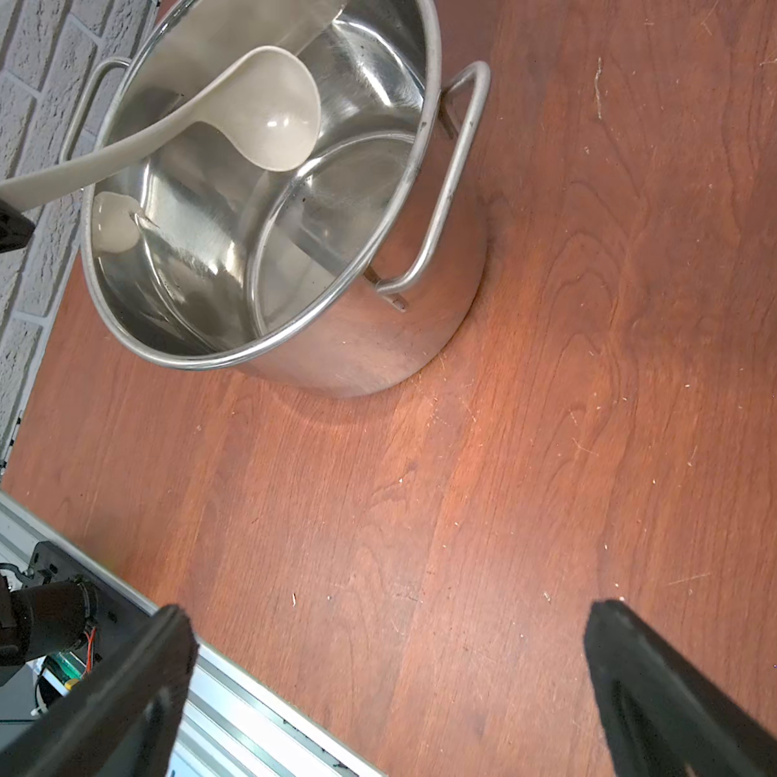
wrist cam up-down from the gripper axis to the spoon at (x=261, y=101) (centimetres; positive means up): 12.1
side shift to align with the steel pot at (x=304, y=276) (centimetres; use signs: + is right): -9.0
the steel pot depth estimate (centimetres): 42.2
